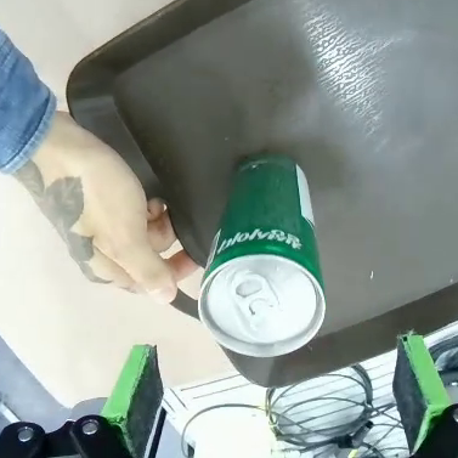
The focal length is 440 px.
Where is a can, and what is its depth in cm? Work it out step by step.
Position in the image: (263, 300)
Opposite edges: (209, 256), (318, 256)
Size in pixels = 318 - 209 = 109 px
Actual size ≈ 4.6 cm
Distance = focal length * actual size / size in pixels = 440 * 4.6 / 109 = 18.6 cm
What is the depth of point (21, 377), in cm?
199.0
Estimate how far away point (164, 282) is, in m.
0.278
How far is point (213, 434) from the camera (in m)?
0.793
